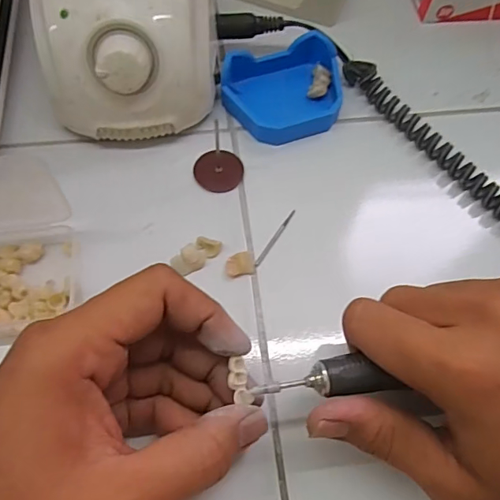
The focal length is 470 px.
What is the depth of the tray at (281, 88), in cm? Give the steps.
Endpoints: (220, 90), (342, 90)
Actual size ≈ 8.0 cm
Apparent size = 342 − 220 = 122 px
Distance from the camera = focal length × actual size ÷ apparent size = 470 × 8.0 ÷ 122 = 30.8 cm
